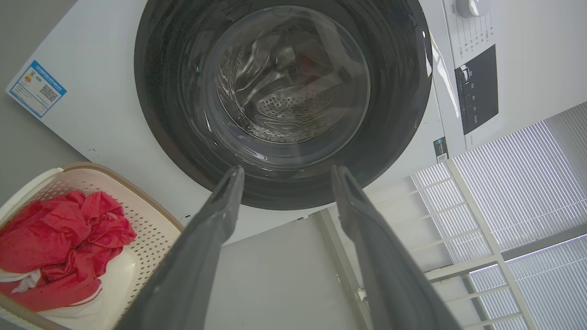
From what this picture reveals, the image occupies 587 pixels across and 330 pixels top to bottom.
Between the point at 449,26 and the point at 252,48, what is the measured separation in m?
0.335

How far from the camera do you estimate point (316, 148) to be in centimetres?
51.6

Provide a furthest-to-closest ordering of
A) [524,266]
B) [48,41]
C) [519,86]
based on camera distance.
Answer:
[524,266] → [519,86] → [48,41]

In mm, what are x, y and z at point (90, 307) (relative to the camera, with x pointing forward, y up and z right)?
(382, -273, -363)

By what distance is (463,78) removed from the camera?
1.370 ft

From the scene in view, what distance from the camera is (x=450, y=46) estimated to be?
0.381m

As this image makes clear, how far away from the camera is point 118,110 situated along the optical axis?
0.427 metres

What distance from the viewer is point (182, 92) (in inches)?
15.46

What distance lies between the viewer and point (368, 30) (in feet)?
1.125

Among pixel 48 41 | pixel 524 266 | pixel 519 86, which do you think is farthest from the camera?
pixel 524 266

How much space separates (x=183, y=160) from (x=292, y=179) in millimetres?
230

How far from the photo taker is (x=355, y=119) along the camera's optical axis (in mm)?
453

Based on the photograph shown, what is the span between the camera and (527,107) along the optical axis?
486 mm

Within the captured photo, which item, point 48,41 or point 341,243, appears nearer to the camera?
point 48,41

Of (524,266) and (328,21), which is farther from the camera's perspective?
(524,266)

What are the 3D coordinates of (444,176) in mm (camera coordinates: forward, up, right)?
(1793, -161, 1220)

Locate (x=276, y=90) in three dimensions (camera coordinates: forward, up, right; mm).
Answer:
(465, 135, -32)

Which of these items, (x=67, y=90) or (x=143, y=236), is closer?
(x=67, y=90)

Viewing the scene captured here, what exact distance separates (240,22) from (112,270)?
561 millimetres

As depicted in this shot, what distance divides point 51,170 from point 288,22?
434 mm

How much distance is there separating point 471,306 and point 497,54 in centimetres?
183.5

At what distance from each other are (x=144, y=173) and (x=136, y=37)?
1.013 ft

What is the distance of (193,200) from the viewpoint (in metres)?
0.572
